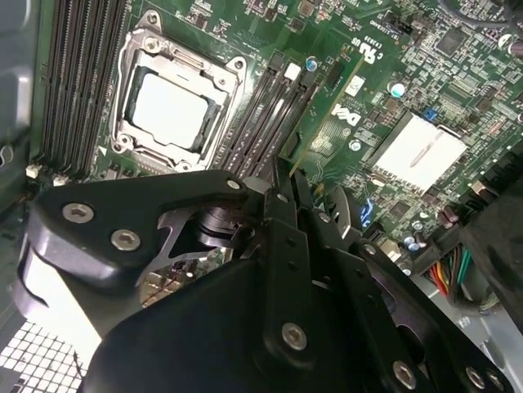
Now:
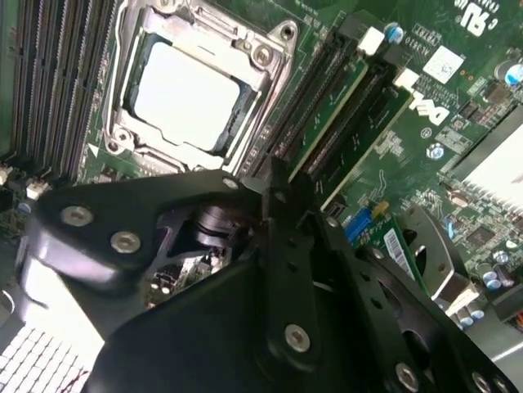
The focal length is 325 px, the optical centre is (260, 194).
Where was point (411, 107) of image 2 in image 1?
[333, 113]
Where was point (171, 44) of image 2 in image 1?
[157, 74]
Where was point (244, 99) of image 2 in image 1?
[212, 111]
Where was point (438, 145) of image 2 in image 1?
[357, 140]
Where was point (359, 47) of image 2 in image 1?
[285, 75]
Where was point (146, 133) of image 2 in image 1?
[142, 136]
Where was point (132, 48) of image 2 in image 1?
[130, 77]
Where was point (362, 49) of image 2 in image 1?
[287, 76]
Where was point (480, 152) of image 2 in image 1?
[385, 145]
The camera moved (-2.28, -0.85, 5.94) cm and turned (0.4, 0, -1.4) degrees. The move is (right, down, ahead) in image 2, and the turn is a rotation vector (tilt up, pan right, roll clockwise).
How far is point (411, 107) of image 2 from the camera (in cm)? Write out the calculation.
Match in image 1: (333, 113)
Lens distortion: small
With the camera's turn undone = (333, 113) rotated by (-0.4, 0, 1.4) degrees = (335, 117)
Disparity in x = 335 - 411 = -76 px
Pixels from centre = 335 - 260 = 75 px
Depth = (focal length × move right - pixels from centre × move ahead) / disparity = (325 × (-2.28) - 75 × 5.94) / (-76) = (-741 - 445.5) / (-76) = -1186.5 / (-76) = 15.6 cm
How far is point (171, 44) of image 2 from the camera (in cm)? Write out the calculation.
Match in image 1: (157, 74)
Lens distortion: small
With the camera's turn undone = (157, 74) rotated by (-0.4, 0, 1.4) degrees = (160, 74)
Disparity in y = 74 - 44 = 30 px
Pixels from centre = 74 - 194 = -120 px
Depth = (focal length × move down - pixels from centre × move ahead) / disparity = (325 × (-0.85) - (-120) × 5.94) / 30 = (-276.25 - (-712.8)) / 30 = 436.55 / 30 = 14.6 cm
